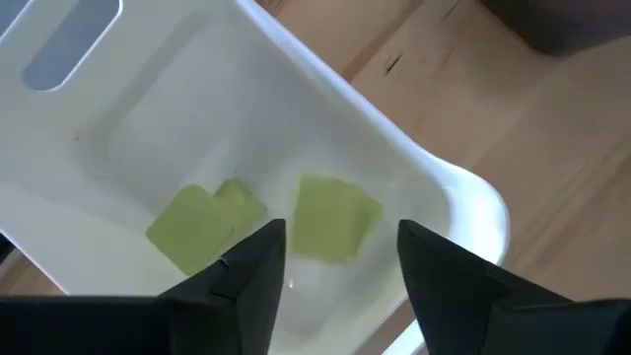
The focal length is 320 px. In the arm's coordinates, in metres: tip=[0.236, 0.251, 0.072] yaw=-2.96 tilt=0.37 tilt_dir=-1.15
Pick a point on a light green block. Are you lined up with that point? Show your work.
Light green block: at (338, 212)
Going straight down, the gripper lands at: (347, 218)
Gap right in the picture ≈ -0.005 m
Gap up in the picture ≈ 0.003 m
Picture right, in the arm's axes = (cos(yaw), sin(yaw)) = (cos(-2.96), sin(-2.96)) = (-0.984, -0.181)
Picture up, in the arm's axes = (-sin(yaw), cos(yaw)) = (0.181, -0.984)
Move = gap right × picture right + gap up × picture up = -0.005 × (-0.984, -0.181) + 0.003 × (0.181, -0.984) = (0.005, -0.002) m
New position = tip + move = (0.236, 0.251) + (0.005, -0.002) = (0.241, 0.249) m
Length of the move = √(0.005² + (-0.002)²) = 0.005 m
Lined up (within 0.02 m)? 0.005 < 0.02, so yes
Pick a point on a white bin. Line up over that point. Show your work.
White bin: at (200, 102)
Going straight down, the gripper lands at: (347, 218)
Gap right in the picture ≈ -0.089 m
Gap up in the picture ≈ 0.068 m
Picture right, in the arm's axes = (cos(yaw), sin(yaw)) = (cos(-2.96), sin(-2.96)) = (-0.984, -0.181)
Picture up, in the arm's axes = (-sin(yaw), cos(yaw)) = (0.181, -0.984)
Move = gap right × picture right + gap up × picture up = -0.089 × (-0.984, -0.181) + 0.068 × (0.181, -0.984) = (0.100, -0.051) m
New position = tip + move = (0.236, 0.251) + (0.100, -0.051) = (0.336, 0.200) m
Length of the move = √(0.100² + (-0.051)²) = 0.112 m
Already lined up (within 0.02 m)? 0.112 ≥ 0.02, so no
